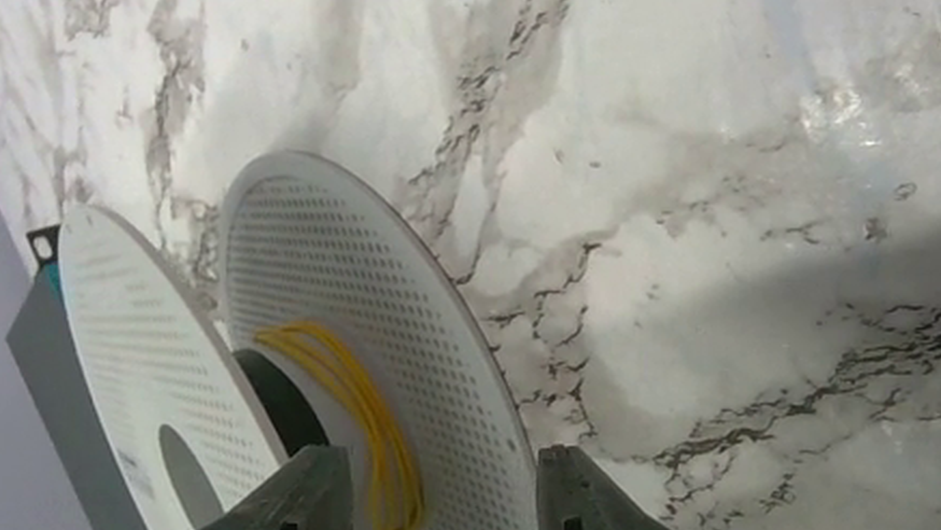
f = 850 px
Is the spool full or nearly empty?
It is nearly empty, with only a few yellow strands on it.
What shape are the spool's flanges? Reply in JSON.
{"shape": "round"}
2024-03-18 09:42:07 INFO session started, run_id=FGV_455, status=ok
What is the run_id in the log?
FGV_455
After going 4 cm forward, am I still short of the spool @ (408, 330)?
yes
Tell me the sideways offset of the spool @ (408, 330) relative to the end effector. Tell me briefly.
I'd say 1.4 cm left.
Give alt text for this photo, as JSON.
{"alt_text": "A pale reel with perforated discs and some yellow strands, on a white marble-patterned surface, with dark gripper fingers at the bottom edge."}
